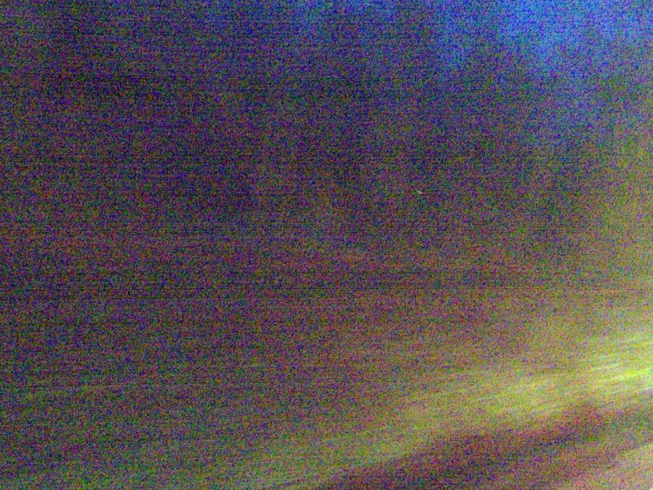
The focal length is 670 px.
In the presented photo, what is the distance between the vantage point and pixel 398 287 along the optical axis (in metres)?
6.61

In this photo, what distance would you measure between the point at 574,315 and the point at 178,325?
435cm

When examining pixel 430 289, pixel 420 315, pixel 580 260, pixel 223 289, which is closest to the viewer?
pixel 223 289

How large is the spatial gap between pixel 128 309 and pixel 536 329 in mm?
3781

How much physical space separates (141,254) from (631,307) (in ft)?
18.5

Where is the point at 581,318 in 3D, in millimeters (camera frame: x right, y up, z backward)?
(2755, -759, -7093)

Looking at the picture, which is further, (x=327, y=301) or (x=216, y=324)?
(x=327, y=301)

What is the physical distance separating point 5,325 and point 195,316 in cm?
122

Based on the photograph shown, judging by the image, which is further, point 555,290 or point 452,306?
point 555,290

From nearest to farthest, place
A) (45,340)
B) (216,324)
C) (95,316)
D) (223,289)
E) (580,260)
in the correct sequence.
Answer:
(45,340)
(95,316)
(216,324)
(223,289)
(580,260)

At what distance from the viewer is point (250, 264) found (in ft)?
22.1

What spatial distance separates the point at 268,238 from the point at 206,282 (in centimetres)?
357

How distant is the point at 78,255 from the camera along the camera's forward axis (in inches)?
234

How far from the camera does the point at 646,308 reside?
8.03 metres

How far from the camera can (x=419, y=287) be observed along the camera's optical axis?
22.7 ft

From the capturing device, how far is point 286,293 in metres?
5.72

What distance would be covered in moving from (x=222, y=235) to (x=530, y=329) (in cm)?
502

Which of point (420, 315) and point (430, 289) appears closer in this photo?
point (420, 315)

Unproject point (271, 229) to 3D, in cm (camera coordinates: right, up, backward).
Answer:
(-87, 26, -1107)

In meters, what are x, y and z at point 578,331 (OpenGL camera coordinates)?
(2.57, -0.85, -6.71)

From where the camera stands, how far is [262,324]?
5.03 metres

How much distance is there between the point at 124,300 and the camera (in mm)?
4865

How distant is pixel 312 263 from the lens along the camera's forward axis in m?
7.27
